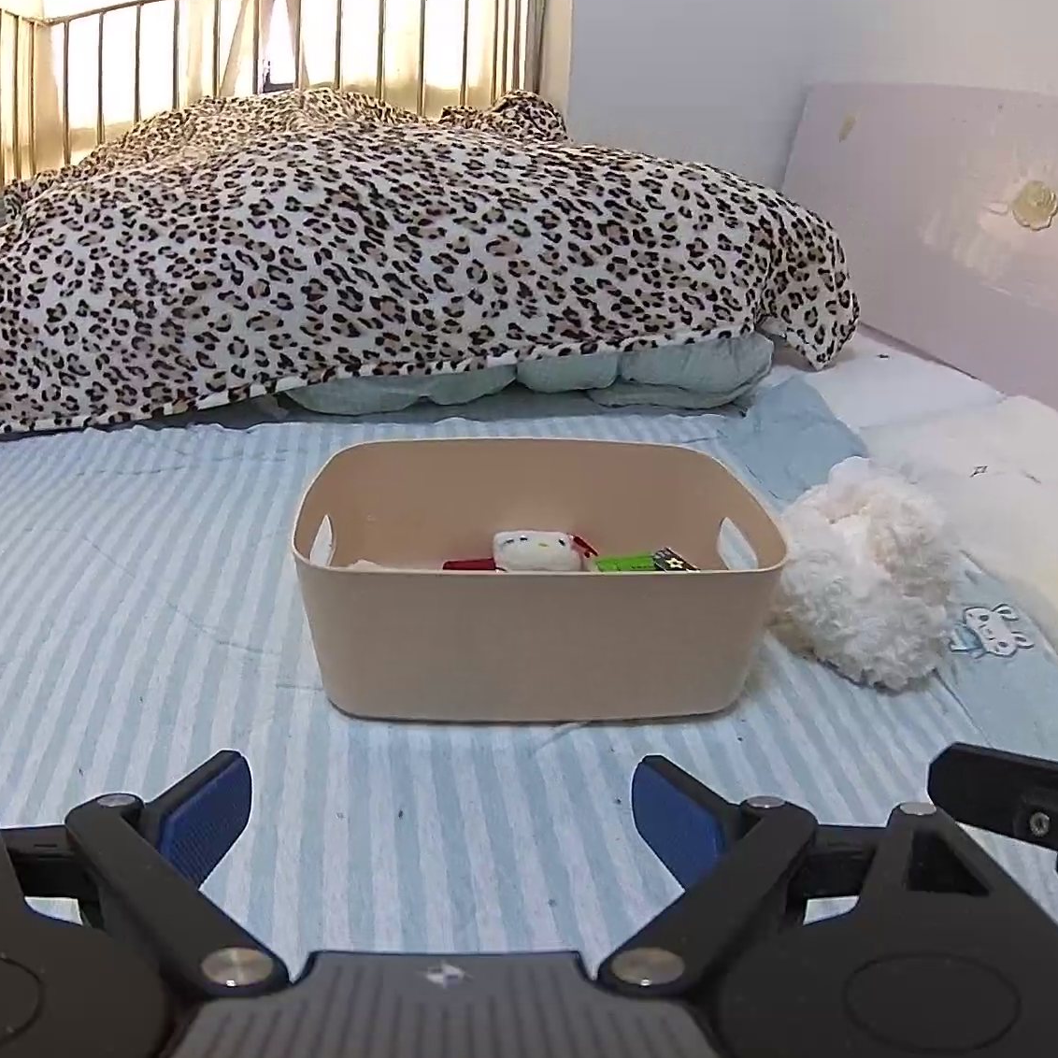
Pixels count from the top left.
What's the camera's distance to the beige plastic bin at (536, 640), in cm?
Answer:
37.7 cm.
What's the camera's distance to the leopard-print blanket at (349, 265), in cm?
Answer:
74.6 cm.
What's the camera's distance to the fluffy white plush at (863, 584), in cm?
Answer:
42.8 cm.
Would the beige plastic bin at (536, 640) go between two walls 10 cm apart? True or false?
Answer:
False.
